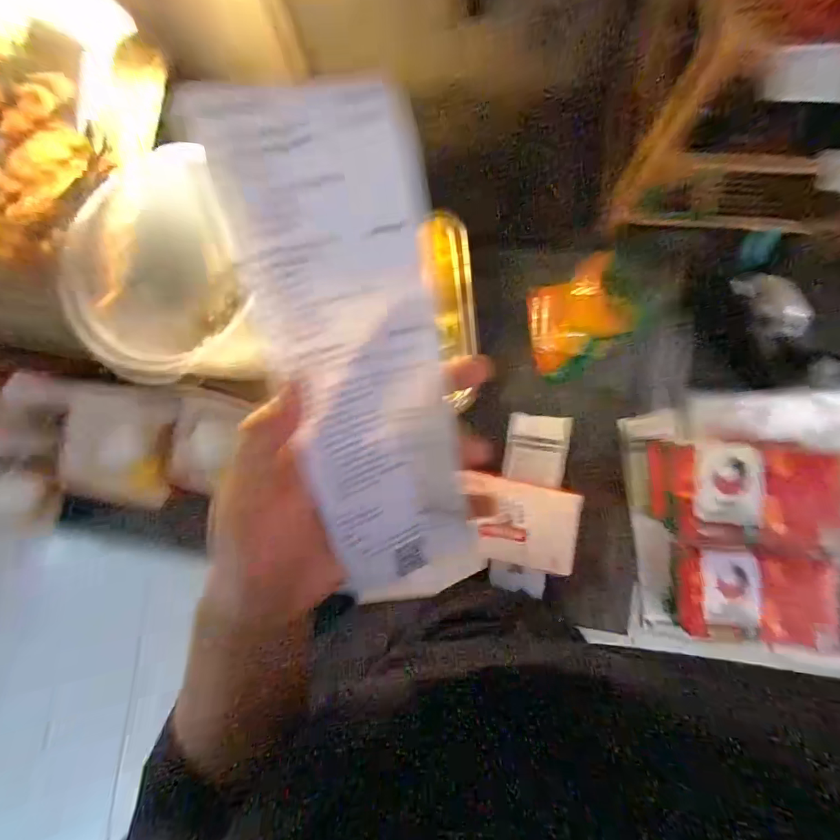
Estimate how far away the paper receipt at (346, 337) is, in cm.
21.2
